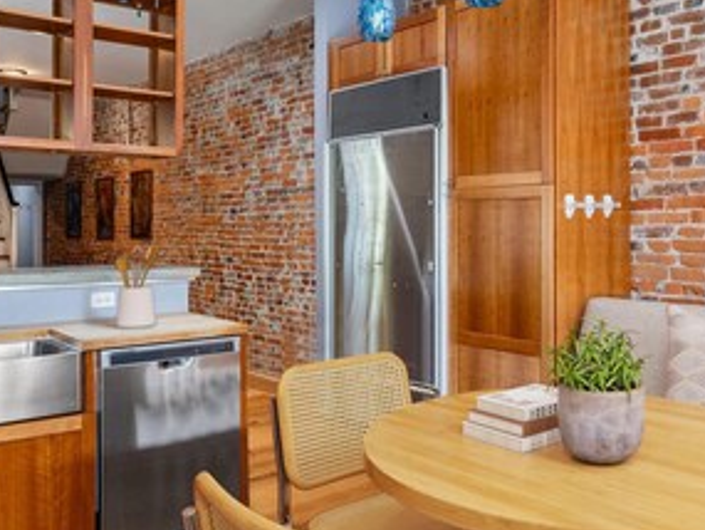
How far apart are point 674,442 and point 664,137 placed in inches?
76.9

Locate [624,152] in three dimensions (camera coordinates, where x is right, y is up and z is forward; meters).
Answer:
(1.24, 0.52, 3.37)

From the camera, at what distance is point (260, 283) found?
5.74 meters

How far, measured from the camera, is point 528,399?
1.80 meters

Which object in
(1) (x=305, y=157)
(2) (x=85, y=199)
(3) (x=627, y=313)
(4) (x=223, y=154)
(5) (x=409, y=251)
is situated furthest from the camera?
(2) (x=85, y=199)

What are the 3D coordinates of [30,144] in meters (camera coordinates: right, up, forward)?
(-1.33, 0.50, 3.10)

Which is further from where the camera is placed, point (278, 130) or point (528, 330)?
point (278, 130)

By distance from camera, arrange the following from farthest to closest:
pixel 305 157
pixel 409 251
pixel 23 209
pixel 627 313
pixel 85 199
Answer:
pixel 23 209, pixel 85 199, pixel 305 157, pixel 409 251, pixel 627 313

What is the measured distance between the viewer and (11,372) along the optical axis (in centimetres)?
253

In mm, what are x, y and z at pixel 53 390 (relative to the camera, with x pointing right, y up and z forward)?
(-1023, -420, 2628)

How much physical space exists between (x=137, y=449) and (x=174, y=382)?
27 centimetres

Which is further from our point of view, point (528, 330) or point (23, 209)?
point (23, 209)

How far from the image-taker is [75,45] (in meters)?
3.16

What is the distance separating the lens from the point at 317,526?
2008 millimetres

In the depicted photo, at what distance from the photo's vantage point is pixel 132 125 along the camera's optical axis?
8.04 m

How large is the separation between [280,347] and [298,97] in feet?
5.93

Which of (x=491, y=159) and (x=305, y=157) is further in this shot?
(x=305, y=157)

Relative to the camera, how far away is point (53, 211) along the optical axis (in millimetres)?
11290

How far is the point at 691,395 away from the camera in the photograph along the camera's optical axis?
2.63 metres

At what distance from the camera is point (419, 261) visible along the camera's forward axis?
12.2 ft

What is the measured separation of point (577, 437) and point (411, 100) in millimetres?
2488

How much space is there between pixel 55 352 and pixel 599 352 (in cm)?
207

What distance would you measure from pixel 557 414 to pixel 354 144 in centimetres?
266
